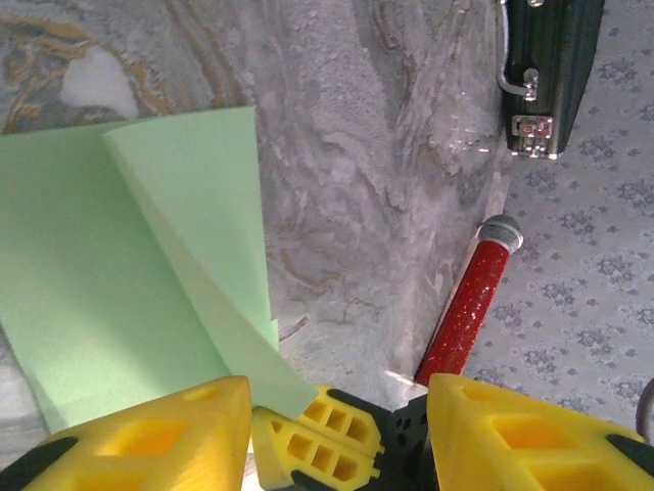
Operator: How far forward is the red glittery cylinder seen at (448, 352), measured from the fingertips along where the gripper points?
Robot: 0.266 m
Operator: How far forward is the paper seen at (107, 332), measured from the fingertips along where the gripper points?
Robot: 0.038 m
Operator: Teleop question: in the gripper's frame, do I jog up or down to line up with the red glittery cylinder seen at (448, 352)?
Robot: down
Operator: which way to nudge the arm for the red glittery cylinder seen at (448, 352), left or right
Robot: right
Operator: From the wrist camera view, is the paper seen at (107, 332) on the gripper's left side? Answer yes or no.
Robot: yes
